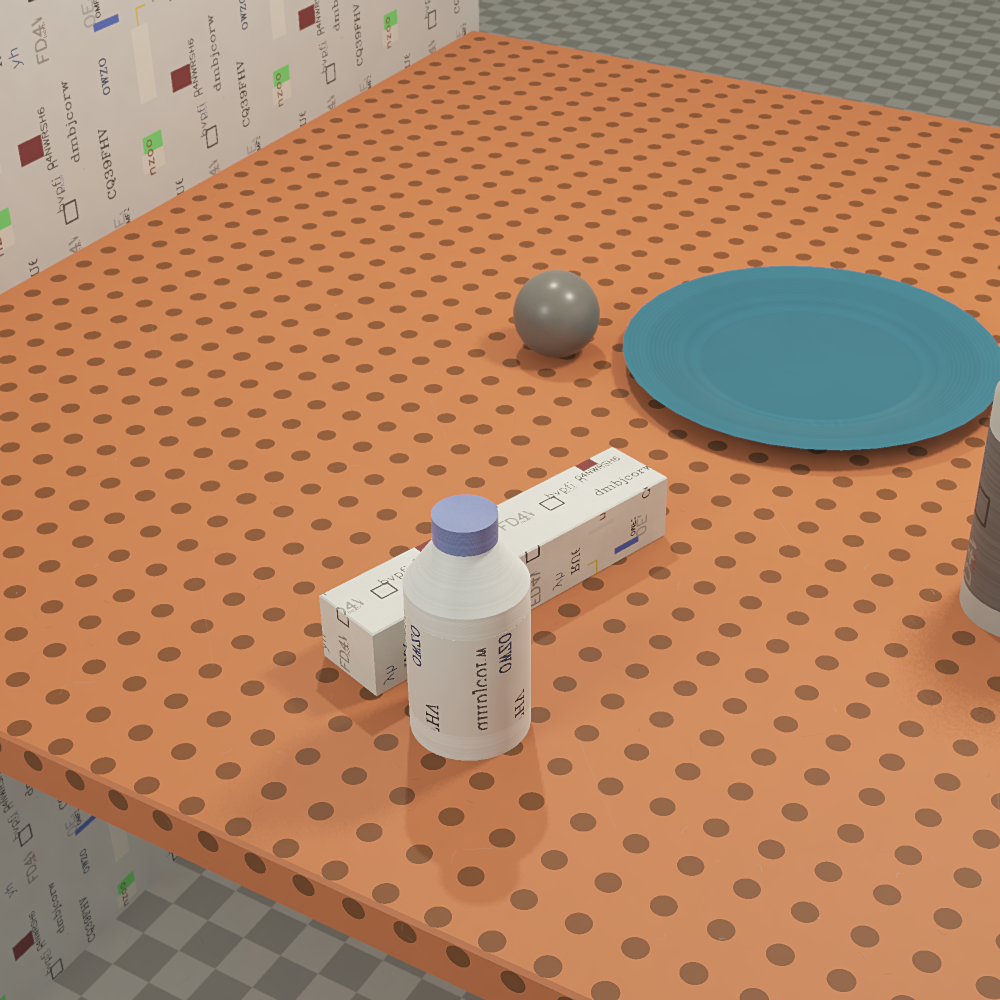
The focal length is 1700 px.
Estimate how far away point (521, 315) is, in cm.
109.1
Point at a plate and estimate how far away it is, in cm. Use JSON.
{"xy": [813, 357], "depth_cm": 110.5}
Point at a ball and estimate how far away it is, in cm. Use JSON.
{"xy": [556, 313], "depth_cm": 107.9}
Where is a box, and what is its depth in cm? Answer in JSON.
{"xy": [537, 527], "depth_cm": 88.7}
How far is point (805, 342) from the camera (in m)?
1.122
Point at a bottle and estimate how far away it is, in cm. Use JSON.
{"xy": [468, 635], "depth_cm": 75.7}
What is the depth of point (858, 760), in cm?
79.5
